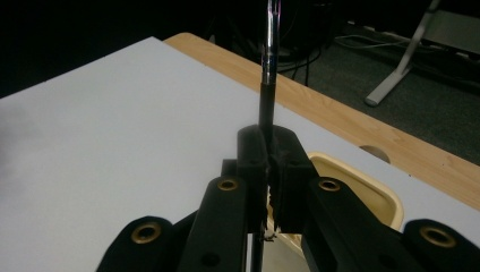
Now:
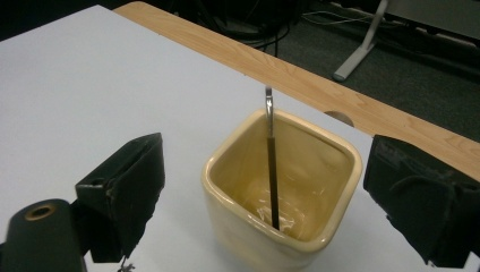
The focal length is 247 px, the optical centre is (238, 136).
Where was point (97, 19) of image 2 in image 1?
[151, 50]
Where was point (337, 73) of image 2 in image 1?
[370, 97]
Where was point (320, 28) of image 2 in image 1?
[353, 52]
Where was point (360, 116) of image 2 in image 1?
[396, 152]
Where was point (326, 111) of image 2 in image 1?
[362, 145]
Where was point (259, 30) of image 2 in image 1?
[291, 52]
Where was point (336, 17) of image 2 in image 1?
[369, 41]
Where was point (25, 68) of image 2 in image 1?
[92, 94]
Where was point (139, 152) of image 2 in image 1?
on the gripper
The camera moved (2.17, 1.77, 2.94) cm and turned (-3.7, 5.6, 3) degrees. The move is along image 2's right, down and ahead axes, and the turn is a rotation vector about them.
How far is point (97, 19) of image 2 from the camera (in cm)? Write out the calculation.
In image 1: (151, 50)
Lens distortion: small
Without the rotation = (151, 50) rotated by (3.7, -5.6, -3) degrees = (115, 33)
Shift in x = 115 - 97 = 18 px
Pixels from centre = 115 - 238 = -123 px
Depth = (focal length * move right - pixels from centre * move ahead) / shift = (247 * 2.17 - (-123) * 2.94) / 18 = (535.99 - (-361.62)) / 18 = 897.61 / 18 = 49.9 cm
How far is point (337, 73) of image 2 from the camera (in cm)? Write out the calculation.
In image 1: (370, 97)
Lens distortion: small
Without the rotation = (370, 97) rotated by (3.7, -5.6, -3) degrees = (339, 77)
Shift in y = 77 - 73 = 4 px, too small to triangulate
Depth by eye: about 136.5 cm
